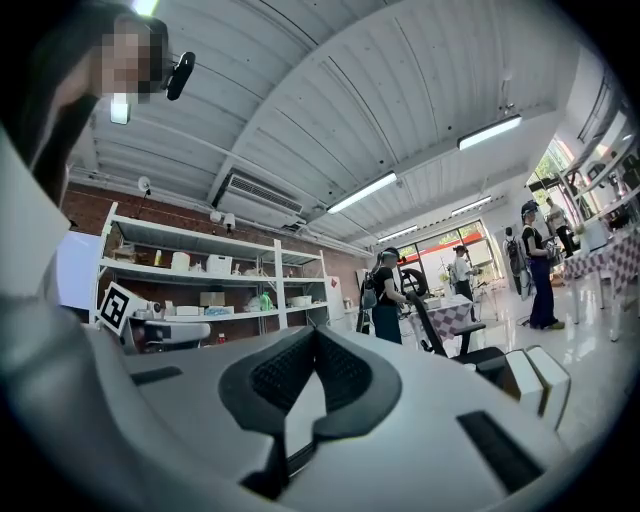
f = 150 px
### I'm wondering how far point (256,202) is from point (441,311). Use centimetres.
267.0 centimetres.

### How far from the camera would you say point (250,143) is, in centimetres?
152.3 centimetres.

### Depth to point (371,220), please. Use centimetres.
383.8 centimetres.

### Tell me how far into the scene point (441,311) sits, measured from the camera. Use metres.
1.125 metres.

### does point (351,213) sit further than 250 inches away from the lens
No.

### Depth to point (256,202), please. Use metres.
2.146 metres.

